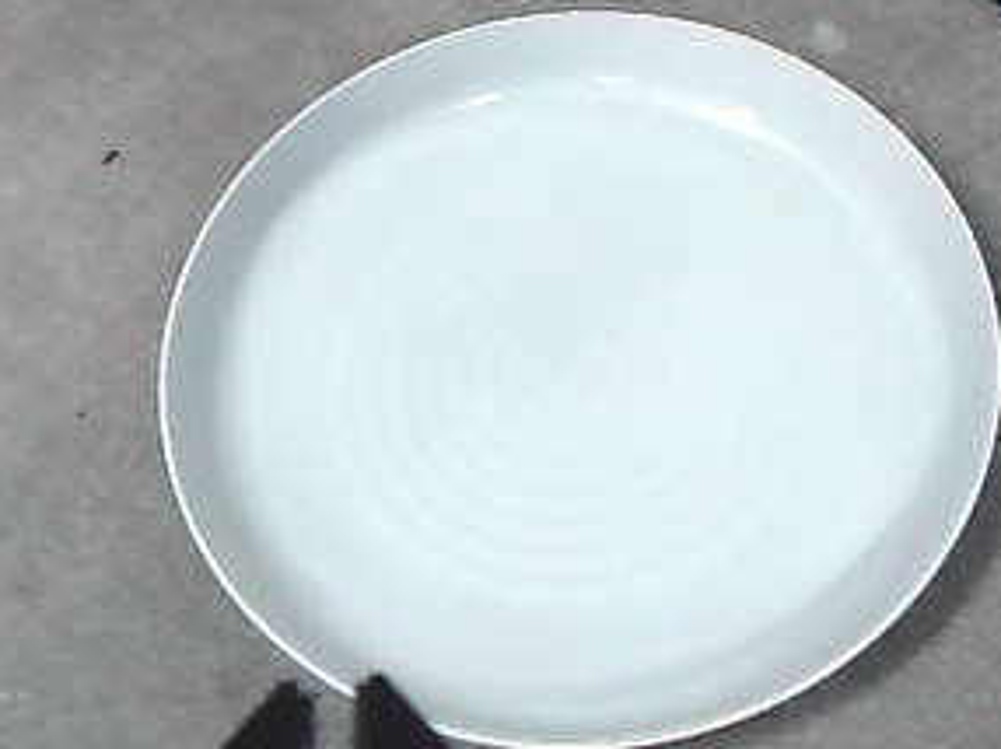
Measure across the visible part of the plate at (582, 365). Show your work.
True span ≈ 18.4 cm
Edge pixels: (159, 381), (999, 381)
Apparent span = 999 − 159 = 840 px
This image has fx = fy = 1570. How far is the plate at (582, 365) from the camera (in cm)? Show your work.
Depth = focal length × true span ÷ apparent span = 1570 × 18.4 ÷ 840 = 34.4 cm
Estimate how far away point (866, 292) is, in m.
0.361
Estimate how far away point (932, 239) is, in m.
0.354
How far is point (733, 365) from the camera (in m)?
0.359
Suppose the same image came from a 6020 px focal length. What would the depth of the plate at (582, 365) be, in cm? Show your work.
Depth = focal length × true span ÷ apparent span = 6020 × 18.4 ÷ 840 = 131.9 cm
